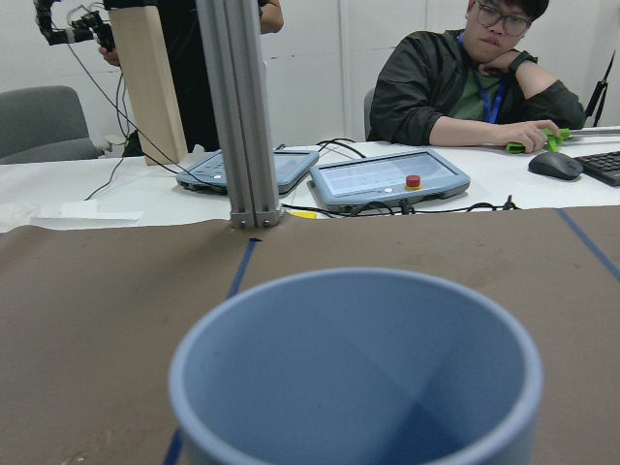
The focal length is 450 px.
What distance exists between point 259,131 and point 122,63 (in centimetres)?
78.0

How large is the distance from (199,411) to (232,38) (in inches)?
17.97

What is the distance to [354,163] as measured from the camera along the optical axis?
3.370 ft

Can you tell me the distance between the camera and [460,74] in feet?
4.131

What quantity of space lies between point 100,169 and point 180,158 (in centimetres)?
22.8

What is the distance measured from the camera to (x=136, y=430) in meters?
0.335

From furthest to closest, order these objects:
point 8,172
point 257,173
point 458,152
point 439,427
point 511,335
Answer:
point 8,172, point 458,152, point 257,173, point 439,427, point 511,335

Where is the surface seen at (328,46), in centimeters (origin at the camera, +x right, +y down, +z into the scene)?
(9.1, -95.2, 230.5)

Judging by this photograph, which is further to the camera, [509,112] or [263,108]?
[509,112]

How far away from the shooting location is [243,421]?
0.152 meters

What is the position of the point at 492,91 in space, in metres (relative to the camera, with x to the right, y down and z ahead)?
(0.514, -0.396, 1.270)

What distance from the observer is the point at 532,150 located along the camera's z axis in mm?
1061

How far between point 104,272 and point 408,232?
15.05 inches

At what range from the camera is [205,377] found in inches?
5.49

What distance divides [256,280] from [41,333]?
0.728 ft

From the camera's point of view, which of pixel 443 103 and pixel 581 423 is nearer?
pixel 581 423

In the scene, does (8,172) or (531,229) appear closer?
(531,229)

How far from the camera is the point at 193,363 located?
0.135 metres

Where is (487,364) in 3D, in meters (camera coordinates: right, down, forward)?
(0.056, 0.042, 0.142)

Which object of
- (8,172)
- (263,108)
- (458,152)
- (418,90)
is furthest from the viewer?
(8,172)

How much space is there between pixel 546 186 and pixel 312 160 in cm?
50.7

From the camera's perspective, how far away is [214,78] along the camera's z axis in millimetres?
521

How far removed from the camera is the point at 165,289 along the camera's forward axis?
0.503m
